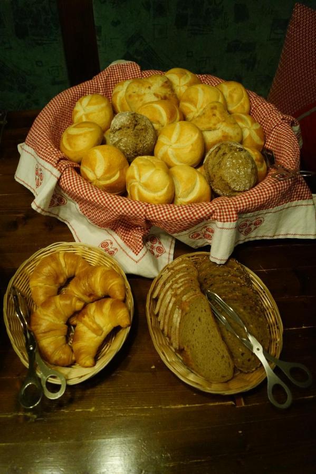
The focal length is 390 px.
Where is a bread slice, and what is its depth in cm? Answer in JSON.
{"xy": [204, 343], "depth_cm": 55.2}
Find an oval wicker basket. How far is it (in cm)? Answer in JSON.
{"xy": [24, 288], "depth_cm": 62.8}
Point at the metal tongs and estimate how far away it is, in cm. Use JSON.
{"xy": [34, 358], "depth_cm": 53.8}
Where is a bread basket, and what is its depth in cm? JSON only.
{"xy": [176, 359], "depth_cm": 56.4}
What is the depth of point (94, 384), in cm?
57.4
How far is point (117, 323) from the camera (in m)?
0.561
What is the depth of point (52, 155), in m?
0.680
